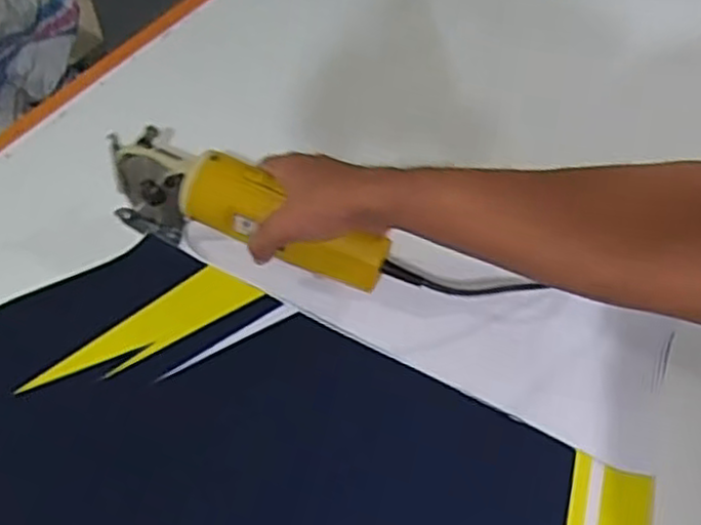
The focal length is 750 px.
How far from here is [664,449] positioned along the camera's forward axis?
1.826 ft

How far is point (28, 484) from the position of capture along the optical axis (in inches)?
20.62

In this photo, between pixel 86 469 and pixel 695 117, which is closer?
pixel 86 469

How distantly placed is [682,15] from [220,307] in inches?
28.77

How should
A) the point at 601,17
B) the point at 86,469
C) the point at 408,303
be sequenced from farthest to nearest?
the point at 601,17 → the point at 408,303 → the point at 86,469

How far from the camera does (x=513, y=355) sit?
1.972ft

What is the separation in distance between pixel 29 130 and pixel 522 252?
50.5cm

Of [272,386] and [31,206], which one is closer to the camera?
[272,386]

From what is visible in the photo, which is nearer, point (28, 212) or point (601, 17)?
point (28, 212)

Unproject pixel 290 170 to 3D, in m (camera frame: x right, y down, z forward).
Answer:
(-0.046, -0.071, 0.575)

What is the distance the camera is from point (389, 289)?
24.92 inches

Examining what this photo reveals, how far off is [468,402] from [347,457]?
0.103 metres

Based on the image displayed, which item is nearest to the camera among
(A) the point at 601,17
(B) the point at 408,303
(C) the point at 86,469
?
(C) the point at 86,469

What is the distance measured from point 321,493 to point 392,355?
12.0cm

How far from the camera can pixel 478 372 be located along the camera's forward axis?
23.31 inches

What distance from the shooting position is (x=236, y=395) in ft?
1.915

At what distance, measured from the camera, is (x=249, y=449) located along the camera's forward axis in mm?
568

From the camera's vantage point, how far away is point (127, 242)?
0.642 m

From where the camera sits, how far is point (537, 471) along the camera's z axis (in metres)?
0.559

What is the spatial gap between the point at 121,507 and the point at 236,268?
0.210 metres

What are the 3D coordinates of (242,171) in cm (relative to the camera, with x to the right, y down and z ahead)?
(-8.6, -7.2, 59.3)

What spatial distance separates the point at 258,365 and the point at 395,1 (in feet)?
1.841

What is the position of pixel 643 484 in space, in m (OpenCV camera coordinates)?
(0.213, 0.161, 0.543)
